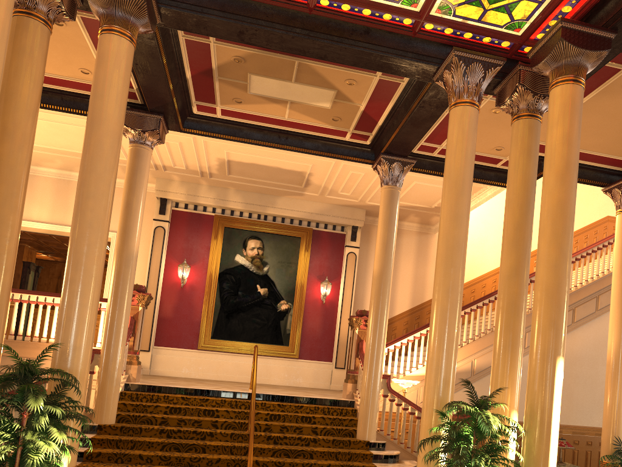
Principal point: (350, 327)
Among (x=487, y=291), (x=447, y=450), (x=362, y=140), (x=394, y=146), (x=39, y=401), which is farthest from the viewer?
(x=487, y=291)

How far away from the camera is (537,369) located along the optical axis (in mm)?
5407

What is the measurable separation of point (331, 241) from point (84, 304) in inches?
367

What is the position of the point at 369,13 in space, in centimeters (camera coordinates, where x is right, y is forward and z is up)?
(14, 604, 359)

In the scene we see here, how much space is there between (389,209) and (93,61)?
5.03 meters

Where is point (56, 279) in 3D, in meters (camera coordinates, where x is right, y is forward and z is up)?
(-9.99, 17.79, 1.63)

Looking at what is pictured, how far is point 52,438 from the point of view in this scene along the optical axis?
4437 mm

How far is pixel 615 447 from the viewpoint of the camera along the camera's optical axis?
9.11 metres

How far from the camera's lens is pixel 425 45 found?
20.9 feet

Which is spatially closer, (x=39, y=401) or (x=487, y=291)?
(x=39, y=401)

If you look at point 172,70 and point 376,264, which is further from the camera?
point 376,264

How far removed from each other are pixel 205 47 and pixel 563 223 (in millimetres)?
5191

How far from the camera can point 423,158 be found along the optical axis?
32.4ft

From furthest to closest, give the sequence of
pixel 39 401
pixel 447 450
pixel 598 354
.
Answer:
pixel 598 354, pixel 447 450, pixel 39 401

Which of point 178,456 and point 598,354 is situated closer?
point 178,456

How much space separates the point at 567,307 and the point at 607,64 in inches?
134

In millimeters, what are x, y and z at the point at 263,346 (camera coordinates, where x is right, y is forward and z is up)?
(-2283, 13543, -476)

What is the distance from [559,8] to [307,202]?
8621 mm

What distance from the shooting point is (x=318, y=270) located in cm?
1399

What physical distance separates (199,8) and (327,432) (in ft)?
21.0

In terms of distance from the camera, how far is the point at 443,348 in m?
6.01

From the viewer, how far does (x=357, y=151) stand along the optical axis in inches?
381

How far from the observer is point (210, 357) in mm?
13298
